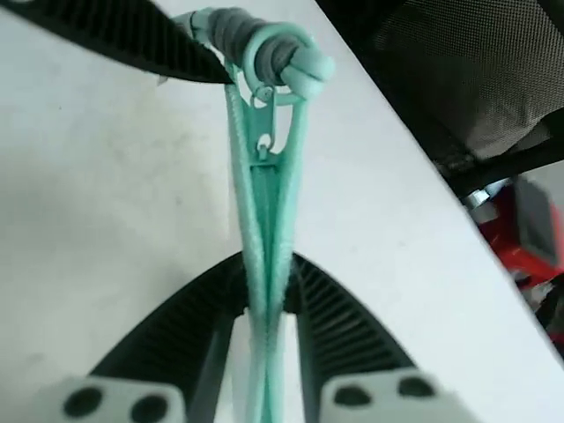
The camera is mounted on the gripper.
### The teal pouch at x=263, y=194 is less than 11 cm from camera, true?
no

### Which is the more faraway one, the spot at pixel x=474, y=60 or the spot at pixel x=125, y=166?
the spot at pixel x=474, y=60

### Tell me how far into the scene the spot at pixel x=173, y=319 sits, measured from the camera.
roughly 10.3 cm

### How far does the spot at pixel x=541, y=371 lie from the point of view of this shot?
roughly 49.2 cm

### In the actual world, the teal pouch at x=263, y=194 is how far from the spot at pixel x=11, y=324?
roughly 19.4 cm

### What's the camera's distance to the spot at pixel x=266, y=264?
roughly 13.1 cm

